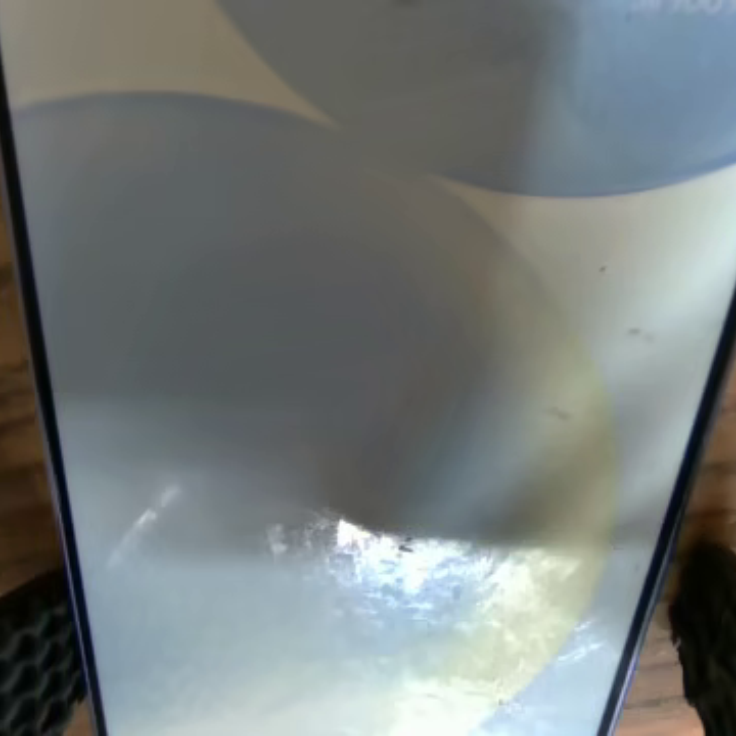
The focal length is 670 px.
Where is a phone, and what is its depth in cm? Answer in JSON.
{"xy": [391, 215], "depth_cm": 7.0}
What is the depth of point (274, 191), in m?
0.069
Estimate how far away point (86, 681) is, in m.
0.097
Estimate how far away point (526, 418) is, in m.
0.080
